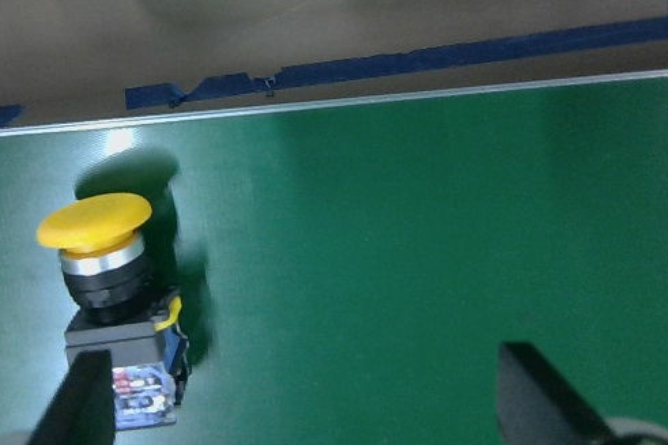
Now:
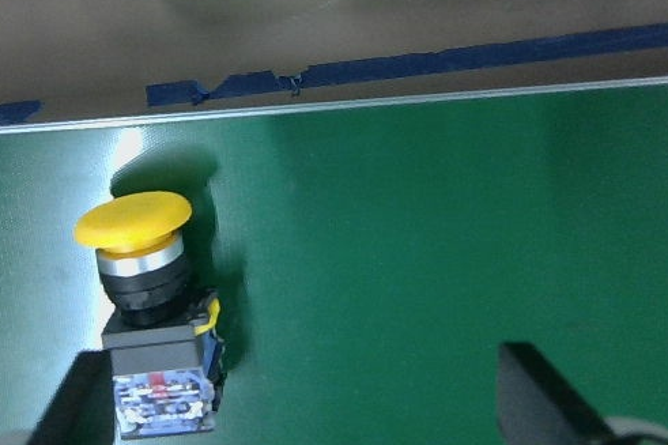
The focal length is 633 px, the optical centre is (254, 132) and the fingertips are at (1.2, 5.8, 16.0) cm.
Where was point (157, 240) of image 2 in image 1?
[116, 239]
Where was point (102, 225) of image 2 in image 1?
[64, 226]
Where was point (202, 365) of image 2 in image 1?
[163, 360]
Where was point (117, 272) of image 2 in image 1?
[79, 272]
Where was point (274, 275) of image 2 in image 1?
[237, 272]
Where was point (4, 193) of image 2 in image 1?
out of view
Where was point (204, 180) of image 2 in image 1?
[165, 181]
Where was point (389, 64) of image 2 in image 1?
[361, 65]
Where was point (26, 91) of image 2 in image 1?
[6, 96]
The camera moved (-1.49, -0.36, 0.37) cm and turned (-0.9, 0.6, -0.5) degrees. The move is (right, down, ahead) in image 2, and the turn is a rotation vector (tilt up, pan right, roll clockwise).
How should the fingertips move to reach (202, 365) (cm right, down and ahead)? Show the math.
In image 1: (163, 360)
Lens distortion: small
Corrected for the turn = (163, 360) rotated by (0.9, -0.6, 0.5) degrees = (155, 348)
Shift in x = 155 − 202 = -47 px
Pixels from centre = 155 − 254 = -99 px
Depth = (focal length × move right − pixels from centre × move ahead) / shift = (633 × (-1.49) − (-99) × 0.37) / (-47) = (-943.17 − (-36.63)) / (-47) = -906.54 / (-47) = 19.3 cm
Right of the camera = (x − centre x) × depth / focal length = (202 − 254) × 19.3 / 633 = -1.6 cm
Down from the camera = (y − centre y) × depth / focal length = (365 − 132) × 19.3 / 633 = 7.1 cm
Offset = (right, down, depth) − fingertips = (-1.6, 7.1, 19.3) − (1.2, 5.8, 16.0) = (-2.8, 1.3, 3.3) cm
Would the fingertips close on that exact spot? no
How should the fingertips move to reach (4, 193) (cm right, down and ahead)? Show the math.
In image 1: out of view, so can't triangulate
Estimated depth ≈ 23.2 cm
Right of the camera = (x − centre x) × depth / focal length = (4 − 254) × 23.2 / 633 = -9.2 cm
Down from the camera = (y − centre y) × depth / focal length = (193 − 132) × 23.2 / 633 = 2.2 cm
Offset = (right, down, depth) − fingertips = (-9.2, 2.2, 23.2) − (1.2, 5.8, 16.0) = (-10.4, -3.6, 7.2) cm
Would the fingertips close on that exact spot? no
